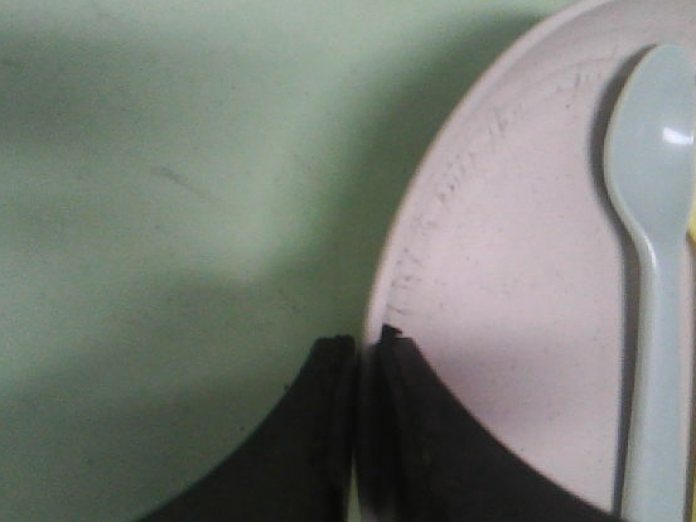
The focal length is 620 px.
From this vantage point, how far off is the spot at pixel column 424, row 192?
Approx. 0.15 m.
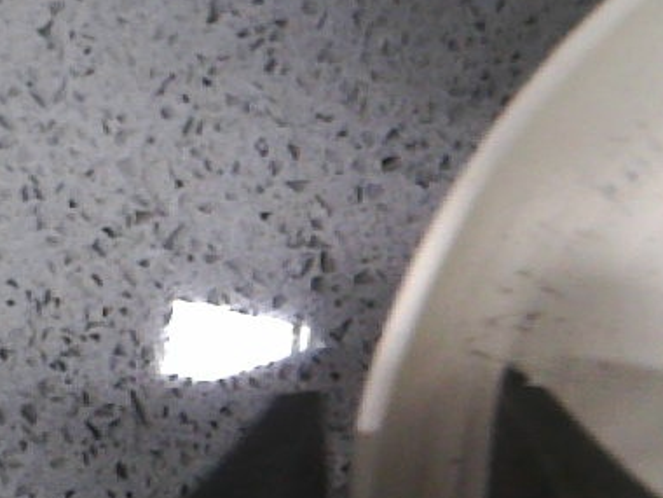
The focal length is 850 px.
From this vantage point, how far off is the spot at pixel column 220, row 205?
Approx. 0.13 m.
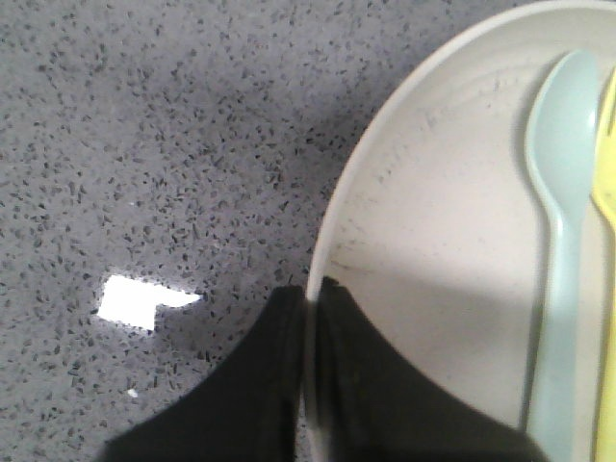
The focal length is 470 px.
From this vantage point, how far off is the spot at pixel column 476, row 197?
Approx. 0.17 m.
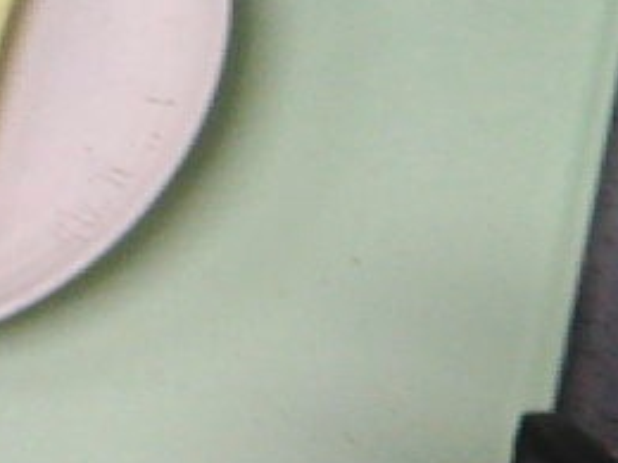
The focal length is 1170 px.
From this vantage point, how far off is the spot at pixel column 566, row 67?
Approx. 0.33 m.
